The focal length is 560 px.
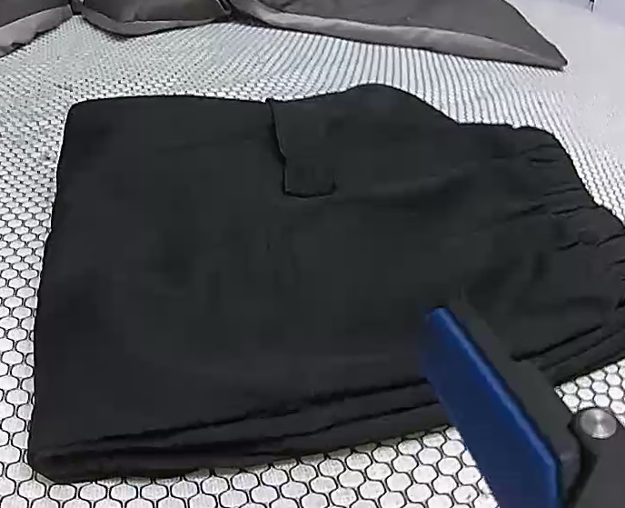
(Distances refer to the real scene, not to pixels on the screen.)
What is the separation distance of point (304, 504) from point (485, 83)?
0.529 metres

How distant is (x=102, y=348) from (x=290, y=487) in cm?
9.1

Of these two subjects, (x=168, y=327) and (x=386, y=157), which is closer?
(x=168, y=327)

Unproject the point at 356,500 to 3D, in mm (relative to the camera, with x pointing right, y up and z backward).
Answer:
(21, -94, -198)

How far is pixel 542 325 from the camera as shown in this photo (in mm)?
256

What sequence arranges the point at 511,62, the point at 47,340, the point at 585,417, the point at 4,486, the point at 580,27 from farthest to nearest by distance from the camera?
1. the point at 580,27
2. the point at 511,62
3. the point at 47,340
4. the point at 4,486
5. the point at 585,417

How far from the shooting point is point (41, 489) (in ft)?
0.565

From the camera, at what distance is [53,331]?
0.208m

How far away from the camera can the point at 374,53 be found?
2.088 ft

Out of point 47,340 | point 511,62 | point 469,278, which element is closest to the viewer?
point 47,340

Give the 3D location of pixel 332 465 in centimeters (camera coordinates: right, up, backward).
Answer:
(1.1, -8.4, -20.9)

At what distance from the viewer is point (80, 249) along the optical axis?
244 millimetres

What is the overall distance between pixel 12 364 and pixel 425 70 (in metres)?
0.535

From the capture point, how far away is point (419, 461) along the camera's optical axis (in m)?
0.214

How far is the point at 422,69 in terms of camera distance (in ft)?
1.980

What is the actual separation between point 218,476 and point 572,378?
17.1cm

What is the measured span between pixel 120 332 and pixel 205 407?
0.048 meters

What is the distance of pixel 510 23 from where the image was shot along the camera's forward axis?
70.9cm

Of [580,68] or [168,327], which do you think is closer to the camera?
[168,327]

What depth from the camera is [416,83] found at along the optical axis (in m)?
0.567

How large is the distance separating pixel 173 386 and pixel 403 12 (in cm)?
63.6

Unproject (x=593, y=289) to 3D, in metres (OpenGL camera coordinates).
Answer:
(0.156, -0.026, -0.278)

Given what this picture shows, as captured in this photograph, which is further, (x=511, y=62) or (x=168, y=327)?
(x=511, y=62)
